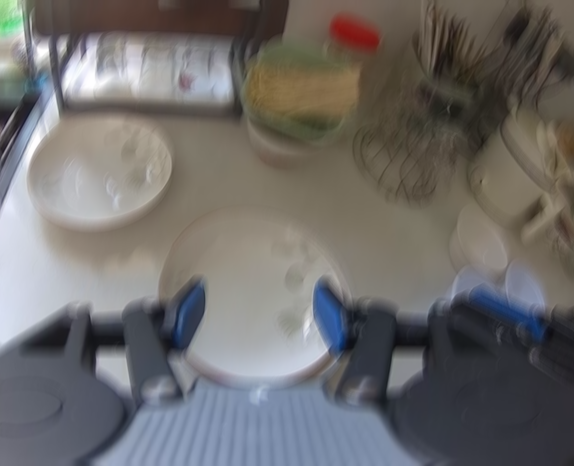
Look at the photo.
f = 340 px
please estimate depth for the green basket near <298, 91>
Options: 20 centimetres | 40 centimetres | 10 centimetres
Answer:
40 centimetres
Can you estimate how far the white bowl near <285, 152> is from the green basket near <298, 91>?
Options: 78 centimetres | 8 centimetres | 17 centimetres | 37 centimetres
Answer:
8 centimetres
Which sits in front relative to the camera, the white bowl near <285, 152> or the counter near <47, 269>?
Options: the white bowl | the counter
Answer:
the counter
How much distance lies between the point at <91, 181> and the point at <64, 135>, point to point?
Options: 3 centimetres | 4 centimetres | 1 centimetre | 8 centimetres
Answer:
8 centimetres
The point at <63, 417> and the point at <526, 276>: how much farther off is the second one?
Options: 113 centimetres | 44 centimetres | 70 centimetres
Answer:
44 centimetres
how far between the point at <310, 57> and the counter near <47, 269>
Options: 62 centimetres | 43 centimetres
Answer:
43 centimetres
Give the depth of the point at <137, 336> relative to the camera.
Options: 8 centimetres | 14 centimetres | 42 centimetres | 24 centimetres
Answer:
8 centimetres
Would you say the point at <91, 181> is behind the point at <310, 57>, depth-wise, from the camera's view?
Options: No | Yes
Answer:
No
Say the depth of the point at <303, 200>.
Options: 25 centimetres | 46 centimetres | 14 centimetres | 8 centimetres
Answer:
46 centimetres
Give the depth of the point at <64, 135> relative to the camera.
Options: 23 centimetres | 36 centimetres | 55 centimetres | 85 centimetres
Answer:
36 centimetres
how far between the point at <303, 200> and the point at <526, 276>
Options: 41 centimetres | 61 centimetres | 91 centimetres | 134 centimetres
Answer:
41 centimetres
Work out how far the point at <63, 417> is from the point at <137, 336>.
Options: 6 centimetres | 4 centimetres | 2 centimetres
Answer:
4 centimetres
